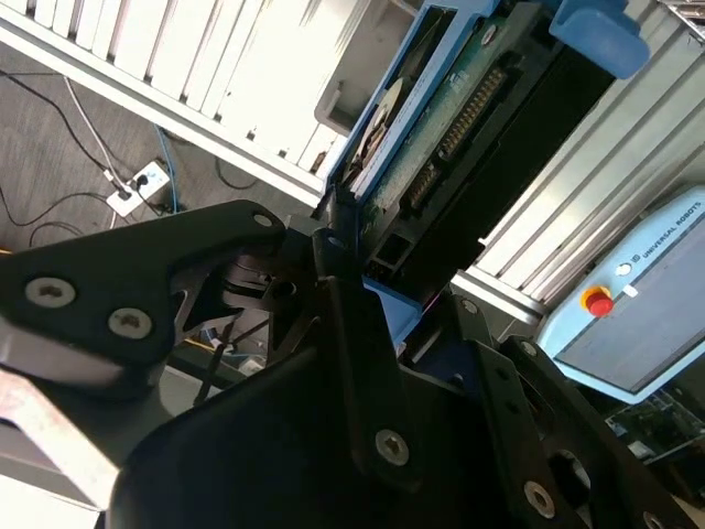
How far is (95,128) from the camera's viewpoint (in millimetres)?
1328

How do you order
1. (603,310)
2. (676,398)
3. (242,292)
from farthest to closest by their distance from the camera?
(676,398) > (603,310) > (242,292)

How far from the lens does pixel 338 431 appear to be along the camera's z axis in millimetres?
67

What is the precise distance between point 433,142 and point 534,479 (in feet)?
0.272

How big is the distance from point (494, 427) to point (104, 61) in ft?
1.717

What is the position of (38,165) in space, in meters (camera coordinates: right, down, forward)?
(-1.012, -0.313, 1.399)

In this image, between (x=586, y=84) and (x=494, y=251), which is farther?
(x=494, y=251)

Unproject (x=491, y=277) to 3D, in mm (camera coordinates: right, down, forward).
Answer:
(188, 20, 581)

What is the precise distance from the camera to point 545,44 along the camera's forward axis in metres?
0.099

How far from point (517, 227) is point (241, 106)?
35.6 cm

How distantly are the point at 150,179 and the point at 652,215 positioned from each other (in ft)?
4.414

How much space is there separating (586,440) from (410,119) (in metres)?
0.100

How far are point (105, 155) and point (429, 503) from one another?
5.169 feet

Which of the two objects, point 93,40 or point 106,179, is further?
point 106,179

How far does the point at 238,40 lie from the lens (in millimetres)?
439

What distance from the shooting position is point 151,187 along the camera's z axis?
1.404 metres

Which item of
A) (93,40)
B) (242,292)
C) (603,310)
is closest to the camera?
(242,292)

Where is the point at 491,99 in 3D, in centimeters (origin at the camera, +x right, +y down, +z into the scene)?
(3.5, -4.0, 10.7)

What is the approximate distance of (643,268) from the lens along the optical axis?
52.4cm

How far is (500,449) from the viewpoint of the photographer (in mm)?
75

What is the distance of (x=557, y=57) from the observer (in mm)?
99

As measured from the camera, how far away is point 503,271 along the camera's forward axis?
22.78 inches
